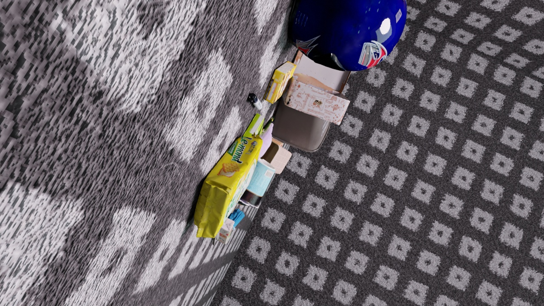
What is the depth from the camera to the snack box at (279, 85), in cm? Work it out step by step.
Opposite edges: (290, 61), (267, 101)
Real size parallel to the image plane ≈ 12.3 cm
Apparent size = √((290 - 267)² + (101 - 61)²) = 46 px
Focal length ≈ 390 px
Distance from the camera = focal length · real size / apparent size = 390 · 12.3 / 46 = 104.3 cm
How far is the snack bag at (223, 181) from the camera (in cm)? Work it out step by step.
Opposite edges: (254, 137), (197, 237)
Real size parallel to the image plane ≈ 26.5 cm
Apparent size = √((254 - 197)² + (237 - 137)²) = 115 px
Distance from the camera = focal length · real size / apparent size = 390 · 26.5 / 115 = 89.9 cm
